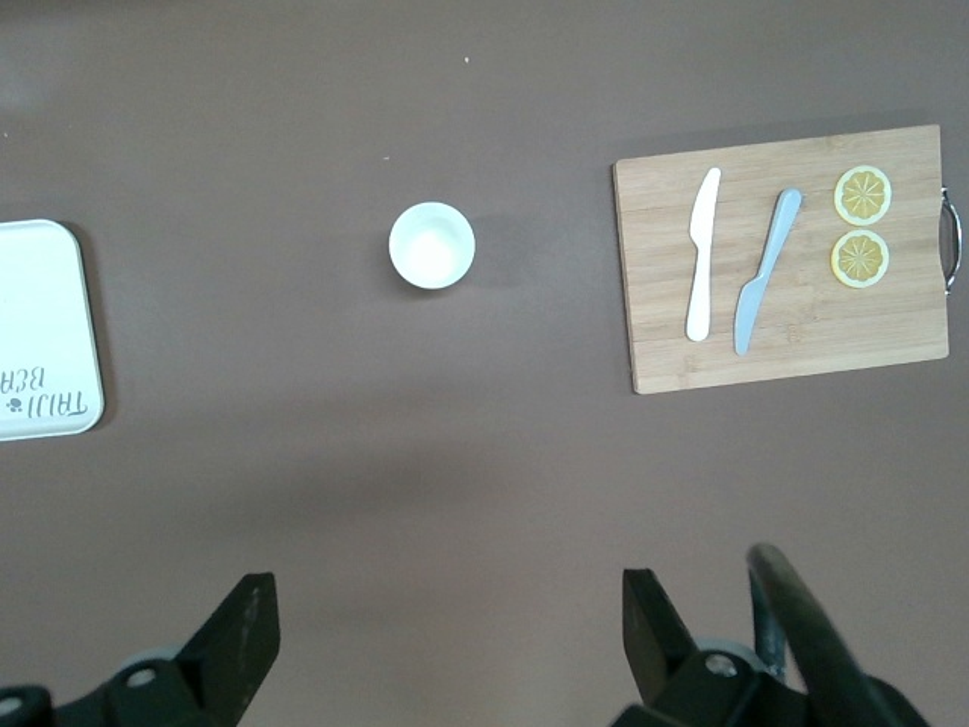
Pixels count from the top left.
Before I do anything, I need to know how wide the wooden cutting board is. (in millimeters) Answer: about 329 millimeters
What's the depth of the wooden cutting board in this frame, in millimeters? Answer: about 606 millimeters
